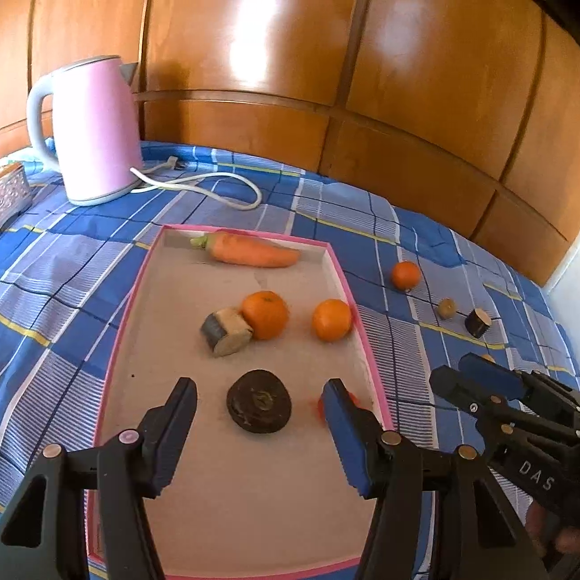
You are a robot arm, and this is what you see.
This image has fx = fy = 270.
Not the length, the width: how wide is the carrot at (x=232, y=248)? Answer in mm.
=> Approximately 31 millimeters.
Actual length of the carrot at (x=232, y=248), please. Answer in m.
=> Approximately 0.117 meters.
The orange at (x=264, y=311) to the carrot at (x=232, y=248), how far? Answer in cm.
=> Approximately 9.1 centimeters.
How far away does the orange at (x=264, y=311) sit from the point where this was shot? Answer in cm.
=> Approximately 21.2 centimeters.
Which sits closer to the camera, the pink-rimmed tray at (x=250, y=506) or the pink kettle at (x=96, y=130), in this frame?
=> The pink-rimmed tray.
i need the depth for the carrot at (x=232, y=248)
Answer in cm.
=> Approximately 27.0 centimeters.
